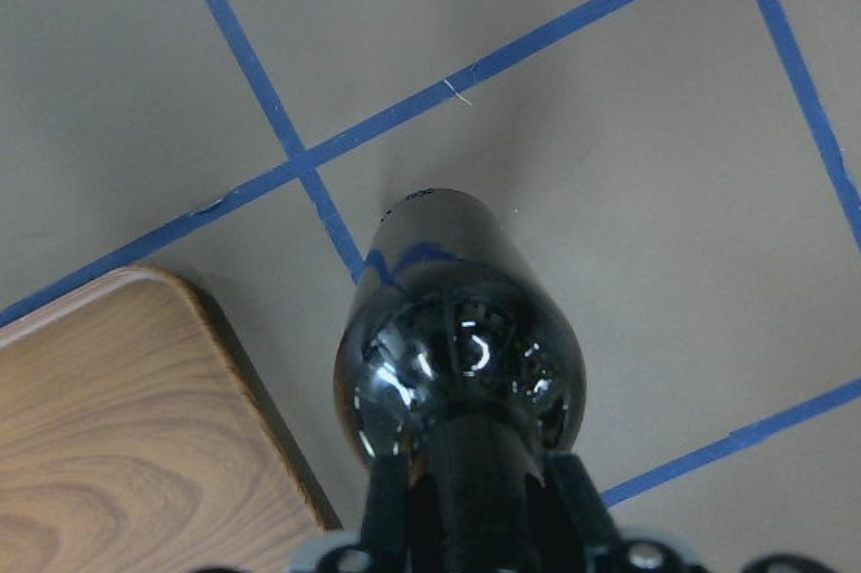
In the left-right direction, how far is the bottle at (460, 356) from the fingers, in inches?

left 0.1

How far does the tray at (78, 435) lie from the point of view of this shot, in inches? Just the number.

15.9

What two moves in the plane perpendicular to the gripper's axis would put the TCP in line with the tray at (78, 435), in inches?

left 8.1, down 3.3

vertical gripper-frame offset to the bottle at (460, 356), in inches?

up 1.0

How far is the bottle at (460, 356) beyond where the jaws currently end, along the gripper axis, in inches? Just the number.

0.8

